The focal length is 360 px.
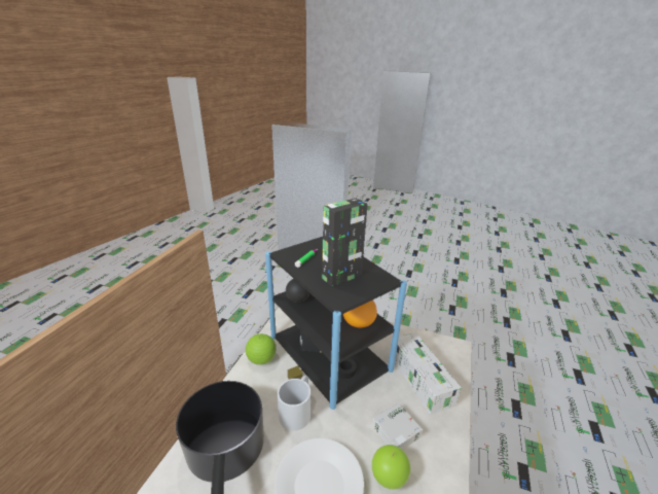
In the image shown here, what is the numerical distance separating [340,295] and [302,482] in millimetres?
372

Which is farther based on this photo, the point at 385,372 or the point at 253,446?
the point at 385,372

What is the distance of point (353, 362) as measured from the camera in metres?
0.956

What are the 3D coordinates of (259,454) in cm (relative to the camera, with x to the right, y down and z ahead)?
(-14.6, 43.6, 76.5)

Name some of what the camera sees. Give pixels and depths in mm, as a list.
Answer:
- box (343, 240): 770 mm
- pot (221, 430): 807 mm
- mug (293, 396): 863 mm

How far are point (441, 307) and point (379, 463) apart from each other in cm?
171.0

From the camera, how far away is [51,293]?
231.2 centimetres

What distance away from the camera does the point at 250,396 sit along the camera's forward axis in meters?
0.814

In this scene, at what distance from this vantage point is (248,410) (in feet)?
2.766

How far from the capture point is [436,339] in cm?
108.2

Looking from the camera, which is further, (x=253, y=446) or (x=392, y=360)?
(x=392, y=360)

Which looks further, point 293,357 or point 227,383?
point 293,357

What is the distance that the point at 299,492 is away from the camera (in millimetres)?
700

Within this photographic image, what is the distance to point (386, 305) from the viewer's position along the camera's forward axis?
7.531ft

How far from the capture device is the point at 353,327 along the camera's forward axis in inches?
35.39

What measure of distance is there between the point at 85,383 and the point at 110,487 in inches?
15.28

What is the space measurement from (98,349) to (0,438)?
24.2 centimetres

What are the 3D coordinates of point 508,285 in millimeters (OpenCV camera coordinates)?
(1243, 267, 2518)
